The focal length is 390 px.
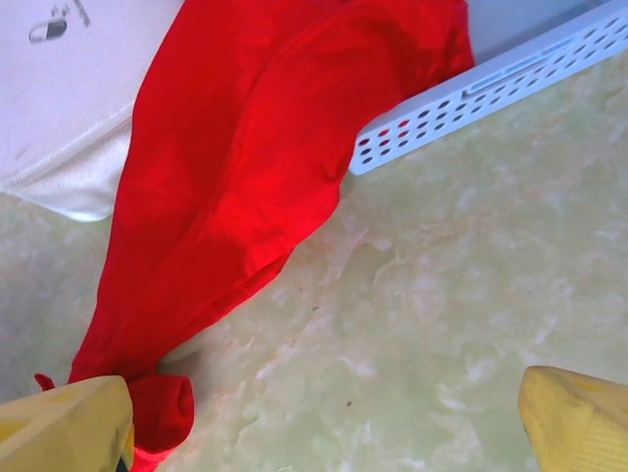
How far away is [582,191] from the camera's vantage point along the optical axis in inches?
11.00

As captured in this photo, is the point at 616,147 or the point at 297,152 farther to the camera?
the point at 616,147

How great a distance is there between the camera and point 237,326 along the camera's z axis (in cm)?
31.0

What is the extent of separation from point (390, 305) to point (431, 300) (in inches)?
1.17

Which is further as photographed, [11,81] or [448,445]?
[11,81]

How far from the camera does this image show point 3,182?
0.289 m

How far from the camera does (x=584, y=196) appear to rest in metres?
0.278

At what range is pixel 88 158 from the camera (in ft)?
0.974

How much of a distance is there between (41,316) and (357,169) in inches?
12.36

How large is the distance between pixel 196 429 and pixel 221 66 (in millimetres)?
264

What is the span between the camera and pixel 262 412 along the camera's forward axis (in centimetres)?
28.6

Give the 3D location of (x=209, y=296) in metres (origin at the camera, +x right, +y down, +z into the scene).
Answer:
(-0.080, 0.046, 0.301)

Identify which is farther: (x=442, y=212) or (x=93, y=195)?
(x=93, y=195)

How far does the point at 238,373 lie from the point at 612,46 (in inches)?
14.75

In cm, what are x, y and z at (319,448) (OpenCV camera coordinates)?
(0.3, 14.8, 27.0)

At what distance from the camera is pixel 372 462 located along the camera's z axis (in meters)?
0.260

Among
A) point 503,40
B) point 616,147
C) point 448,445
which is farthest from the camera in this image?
point 503,40

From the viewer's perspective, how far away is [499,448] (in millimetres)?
246

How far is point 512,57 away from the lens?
25.1 cm

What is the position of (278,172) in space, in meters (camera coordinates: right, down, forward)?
(-0.024, -0.043, 0.269)

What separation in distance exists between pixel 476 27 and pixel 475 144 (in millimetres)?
103

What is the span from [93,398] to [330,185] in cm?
21.0

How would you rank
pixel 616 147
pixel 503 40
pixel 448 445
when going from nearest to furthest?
pixel 448 445, pixel 616 147, pixel 503 40
